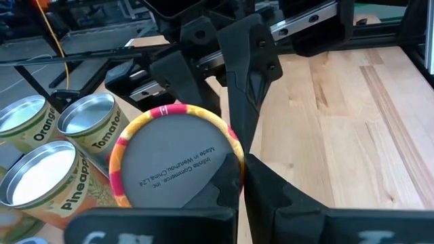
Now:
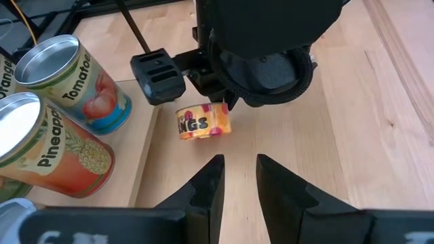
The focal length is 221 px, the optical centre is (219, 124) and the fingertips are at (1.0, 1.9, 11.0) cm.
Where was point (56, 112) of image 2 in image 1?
[85, 161]
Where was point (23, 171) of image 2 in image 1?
[48, 212]
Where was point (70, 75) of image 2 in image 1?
[102, 128]
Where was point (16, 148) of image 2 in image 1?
[49, 192]
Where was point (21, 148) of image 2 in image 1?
[52, 193]
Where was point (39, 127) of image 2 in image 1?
[71, 175]
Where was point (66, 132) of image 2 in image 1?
[90, 179]
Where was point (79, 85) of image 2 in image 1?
[107, 136]
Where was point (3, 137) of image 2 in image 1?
[39, 180]
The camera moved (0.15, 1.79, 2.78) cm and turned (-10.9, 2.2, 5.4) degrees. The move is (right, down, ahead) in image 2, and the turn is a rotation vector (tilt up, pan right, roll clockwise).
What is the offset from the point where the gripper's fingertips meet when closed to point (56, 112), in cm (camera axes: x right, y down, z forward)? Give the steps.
Match in image 1: (85, 161)
Lens distortion: small
Corrected for the turn = (85, 161) rotated by (10.9, -2.2, -5.4) degrees = (78, 132)
Disparity in x = 78 - 56 = 22 px
Pixels from centre = 78 - 219 = -141 px
Depth = (focal length * move right - pixels from centre * move ahead) / disparity = (221 * 0.15 - (-141) * 2.78) / 22 = (33.15 - (-391.98)) / 22 = 425.13 / 22 = 19.3 cm
Right of the camera ~ -14.4 cm
Down from the camera ~ -1.0 cm
From the fingertips = (right, down, depth) - fingertips = (-14.4, -1.0, 19.3) - (1.0, 1.9, 11.0) = (-15.4, -2.9, 8.3) cm
Between the fingers? no
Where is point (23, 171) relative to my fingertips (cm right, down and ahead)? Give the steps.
Match in image 1: (48, 212)
Lens distortion: small
Corrected for the turn = (48, 212) rotated by (10.9, -2.2, -5.4) degrees = (52, 183)
Disparity in x = 52 - 23 = 29 px
Pixels from centre = 52 - 219 = -167 px
Depth = (focal length * move right - pixels from centre * move ahead) / disparity = (221 * 0.15 - (-167) * 2.78) / 29 = (33.15 - (-464.26)) / 29 = 497.41 / 29 = 17.2 cm
Right of the camera ~ -15.5 cm
Down from the camera ~ 3.7 cm
From the fingertips = (right, down, depth) - fingertips = (-15.5, 3.7, 17.2) - (1.0, 1.9, 11.0) = (-16.5, 1.8, 6.2) cm
Between the fingers? no
